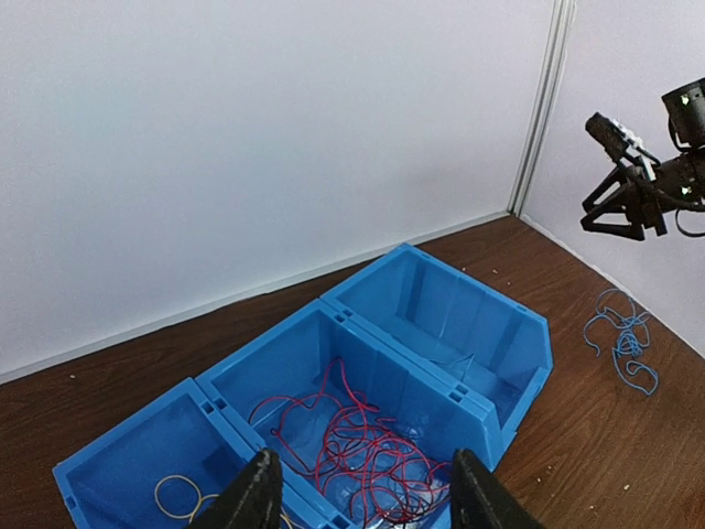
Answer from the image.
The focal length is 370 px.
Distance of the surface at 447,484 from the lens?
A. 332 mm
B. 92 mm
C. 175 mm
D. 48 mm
A
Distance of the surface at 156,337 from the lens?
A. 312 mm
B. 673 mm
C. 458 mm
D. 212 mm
C
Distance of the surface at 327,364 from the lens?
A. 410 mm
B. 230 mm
A
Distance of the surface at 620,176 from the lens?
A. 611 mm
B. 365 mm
B
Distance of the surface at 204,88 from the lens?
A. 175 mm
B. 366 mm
B
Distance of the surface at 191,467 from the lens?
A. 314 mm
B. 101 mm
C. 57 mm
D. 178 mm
A
